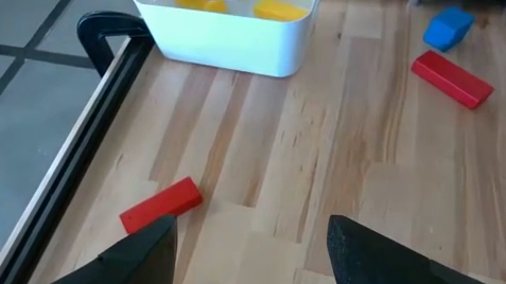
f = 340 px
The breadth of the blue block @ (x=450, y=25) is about four centimetres.
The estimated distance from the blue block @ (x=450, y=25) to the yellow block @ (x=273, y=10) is twenty centimetres.
